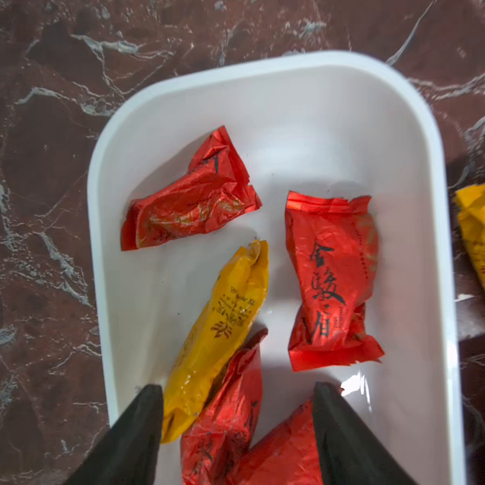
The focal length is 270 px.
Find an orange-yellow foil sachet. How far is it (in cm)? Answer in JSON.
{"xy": [219, 330], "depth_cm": 12.9}
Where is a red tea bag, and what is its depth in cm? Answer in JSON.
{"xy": [211, 194], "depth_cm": 17.1}
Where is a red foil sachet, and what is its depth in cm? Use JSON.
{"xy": [217, 440], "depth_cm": 15.2}
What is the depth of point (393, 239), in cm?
15.1
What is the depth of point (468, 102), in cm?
17.1
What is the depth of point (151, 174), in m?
0.160
